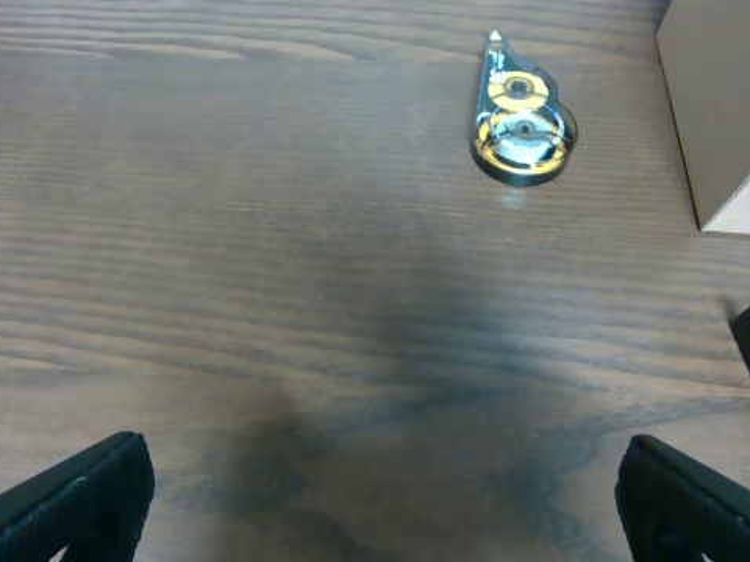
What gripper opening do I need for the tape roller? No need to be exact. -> 45 mm
